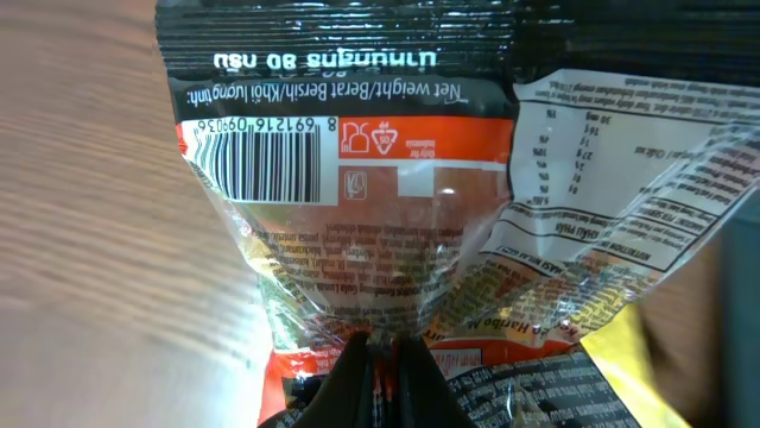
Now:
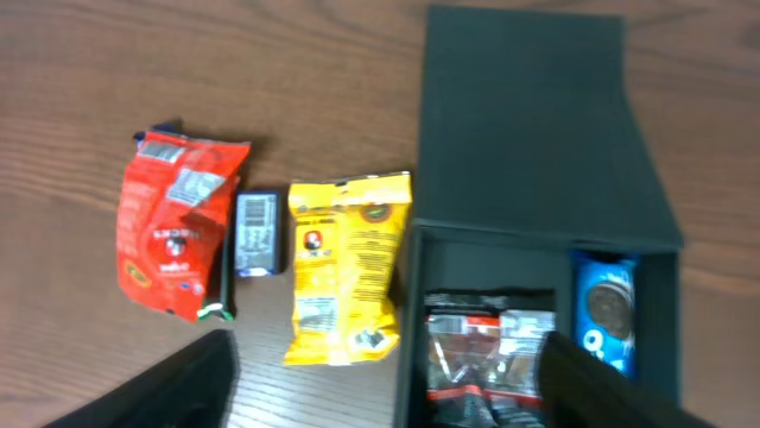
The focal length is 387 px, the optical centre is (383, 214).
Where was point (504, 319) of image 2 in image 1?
out of view
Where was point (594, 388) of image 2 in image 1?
on the gripper
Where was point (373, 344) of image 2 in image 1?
out of view
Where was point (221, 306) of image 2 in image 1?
out of view
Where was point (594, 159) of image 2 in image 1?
out of view
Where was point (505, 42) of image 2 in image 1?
out of view
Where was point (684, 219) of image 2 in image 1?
out of view
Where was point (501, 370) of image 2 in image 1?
out of view
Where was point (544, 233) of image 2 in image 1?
out of view
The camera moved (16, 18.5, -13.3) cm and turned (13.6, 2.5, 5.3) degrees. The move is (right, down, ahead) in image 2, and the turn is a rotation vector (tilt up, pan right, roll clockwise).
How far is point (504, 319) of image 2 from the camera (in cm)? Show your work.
Same point in image 1: out of view, so can't triangulate
Depth ≈ 33.2 cm
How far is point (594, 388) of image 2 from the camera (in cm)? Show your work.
Same point in image 1: it moves with the camera, so can't triangulate
Depth ≈ 6.8 cm
